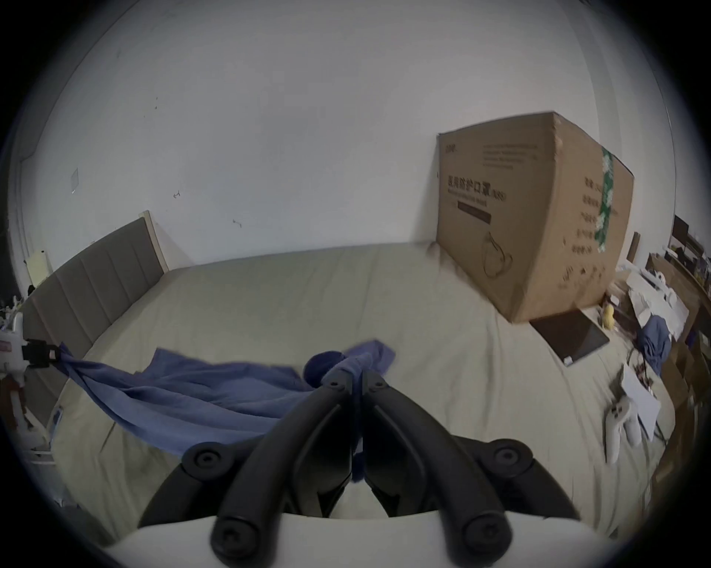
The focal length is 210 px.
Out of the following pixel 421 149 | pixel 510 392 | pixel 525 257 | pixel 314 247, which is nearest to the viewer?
pixel 510 392

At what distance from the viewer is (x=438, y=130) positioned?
69.0 centimetres

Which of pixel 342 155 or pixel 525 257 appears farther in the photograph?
pixel 342 155

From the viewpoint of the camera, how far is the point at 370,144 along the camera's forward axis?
0.727 m

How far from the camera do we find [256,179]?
2.524 feet

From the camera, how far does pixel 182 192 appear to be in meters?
0.745

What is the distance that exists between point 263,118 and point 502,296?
3.456 ft

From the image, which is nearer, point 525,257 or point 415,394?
point 415,394

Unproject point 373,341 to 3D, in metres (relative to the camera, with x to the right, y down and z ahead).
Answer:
(0.038, 0.118, 0.421)

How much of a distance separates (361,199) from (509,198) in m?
0.590

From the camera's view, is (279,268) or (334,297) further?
(279,268)

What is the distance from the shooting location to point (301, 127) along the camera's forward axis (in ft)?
2.206

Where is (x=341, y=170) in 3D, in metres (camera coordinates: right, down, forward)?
(-0.055, -0.465, 0.781)

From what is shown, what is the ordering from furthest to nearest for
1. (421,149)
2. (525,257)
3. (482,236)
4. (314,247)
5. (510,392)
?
(314,247)
(421,149)
(482,236)
(525,257)
(510,392)

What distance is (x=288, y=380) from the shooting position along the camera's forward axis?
0.318m

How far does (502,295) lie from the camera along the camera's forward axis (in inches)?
18.44

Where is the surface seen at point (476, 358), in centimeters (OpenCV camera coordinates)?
(23.8, 14.6, 35.5)

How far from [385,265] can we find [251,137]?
0.766 meters

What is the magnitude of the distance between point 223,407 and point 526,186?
2.321ft

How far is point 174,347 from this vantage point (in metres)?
0.408

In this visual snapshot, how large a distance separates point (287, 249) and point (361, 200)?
40.3cm

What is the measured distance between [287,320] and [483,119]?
112.5 centimetres

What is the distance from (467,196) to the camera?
59.4 cm
